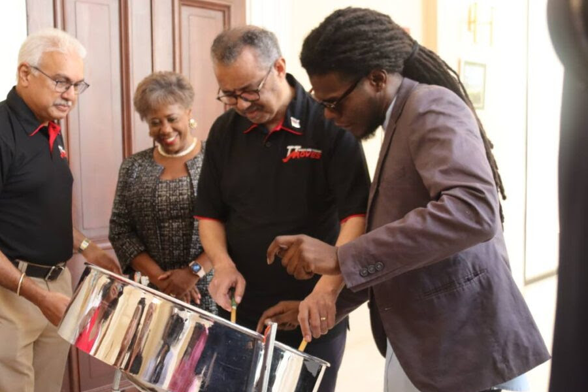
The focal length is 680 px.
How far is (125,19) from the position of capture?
8.50 feet

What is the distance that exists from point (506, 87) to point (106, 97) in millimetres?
2978

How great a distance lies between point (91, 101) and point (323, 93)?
1.49m

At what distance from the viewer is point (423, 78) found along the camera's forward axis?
1307 millimetres

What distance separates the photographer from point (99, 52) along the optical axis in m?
2.54

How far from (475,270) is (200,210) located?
83cm

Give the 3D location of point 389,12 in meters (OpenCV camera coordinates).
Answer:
(0.53, -1.02, 3.78)

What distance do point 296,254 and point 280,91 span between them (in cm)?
57

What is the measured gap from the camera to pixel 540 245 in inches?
204

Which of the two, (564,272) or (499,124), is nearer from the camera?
(564,272)

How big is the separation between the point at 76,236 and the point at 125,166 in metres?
0.29

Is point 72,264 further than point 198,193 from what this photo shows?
Yes

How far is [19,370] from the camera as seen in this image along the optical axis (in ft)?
6.45

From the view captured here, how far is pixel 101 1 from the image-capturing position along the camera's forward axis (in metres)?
2.52

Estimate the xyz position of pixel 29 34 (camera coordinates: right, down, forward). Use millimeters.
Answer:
(-904, -553, 2301)

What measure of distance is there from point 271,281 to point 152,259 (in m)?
0.64

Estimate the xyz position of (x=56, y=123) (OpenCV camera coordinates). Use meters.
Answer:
(-0.77, -0.23, 2.17)

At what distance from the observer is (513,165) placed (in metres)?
4.73

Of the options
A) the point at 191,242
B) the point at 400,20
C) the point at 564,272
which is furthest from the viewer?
the point at 400,20

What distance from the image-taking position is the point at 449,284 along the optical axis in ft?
3.79

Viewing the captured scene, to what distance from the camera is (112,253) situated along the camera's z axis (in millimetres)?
2640

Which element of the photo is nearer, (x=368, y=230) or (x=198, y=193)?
(x=368, y=230)

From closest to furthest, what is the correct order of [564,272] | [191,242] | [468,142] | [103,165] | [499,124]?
[564,272]
[468,142]
[191,242]
[103,165]
[499,124]
